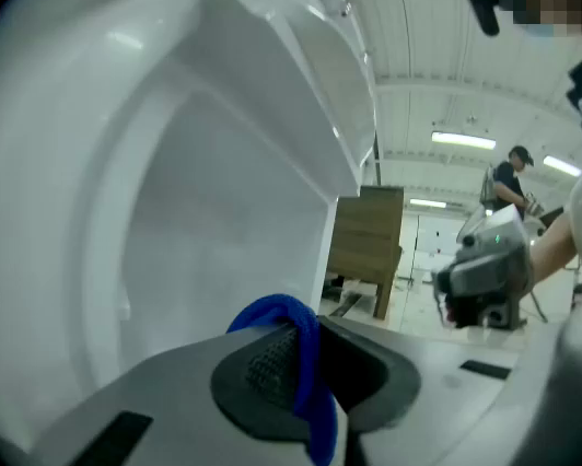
The camera sees the spot at pixel (417,141) at a depth of 208.7 cm.
The camera sees the spot at pixel (212,120) at a depth of 9.7 cm.
The spot at pixel (337,95) appears at a camera distance of 11.8 cm.
The distance from the camera to the spot at pixel (390,149) is 251.7 cm.
Between the spot at pixel (212,120) and the spot at pixel (379,251), the distance is 86.3 cm.
